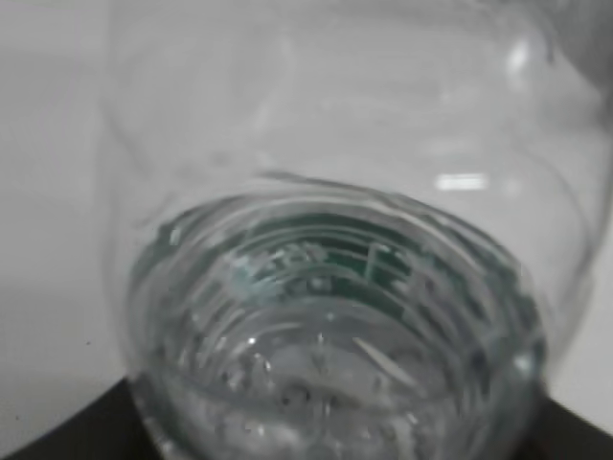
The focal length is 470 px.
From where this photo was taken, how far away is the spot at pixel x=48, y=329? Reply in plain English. From the lens, the spot at pixel x=48, y=329 is about 168 mm away.
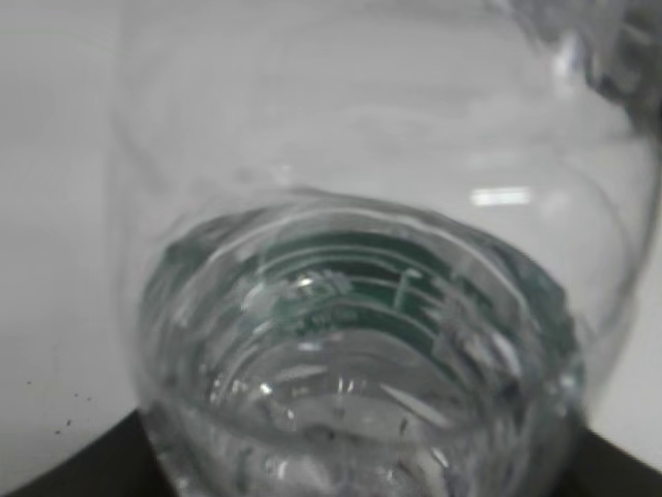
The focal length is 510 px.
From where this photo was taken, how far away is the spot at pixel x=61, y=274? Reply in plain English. From the lens, the spot at pixel x=61, y=274 is about 201 mm away.
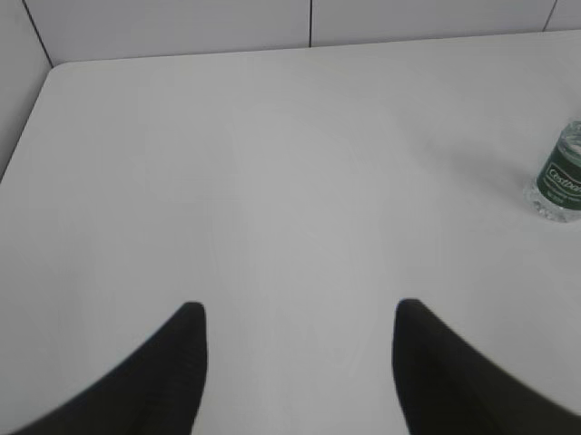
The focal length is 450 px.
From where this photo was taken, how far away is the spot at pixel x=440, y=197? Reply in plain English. From the lens, the spot at pixel x=440, y=197 is about 492 mm away.
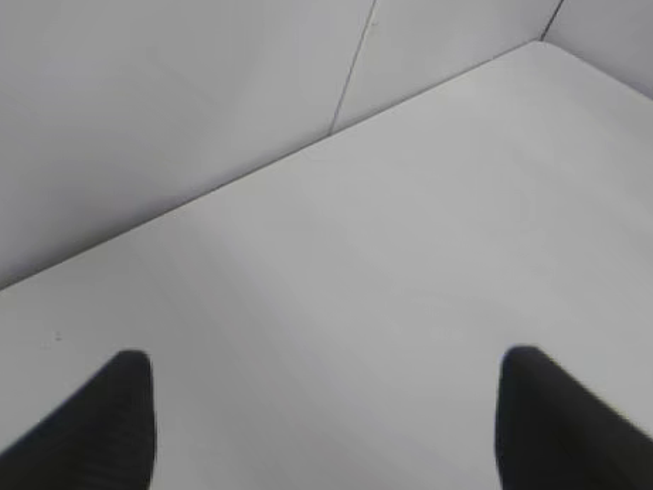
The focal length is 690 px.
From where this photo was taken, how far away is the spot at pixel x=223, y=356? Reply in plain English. From the lens, the spot at pixel x=223, y=356 is about 382 mm away.
